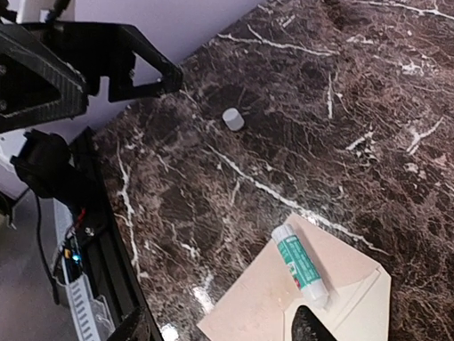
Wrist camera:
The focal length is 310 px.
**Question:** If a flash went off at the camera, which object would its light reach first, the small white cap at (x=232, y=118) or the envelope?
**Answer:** the envelope

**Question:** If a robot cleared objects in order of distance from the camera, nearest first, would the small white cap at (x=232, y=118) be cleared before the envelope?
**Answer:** no

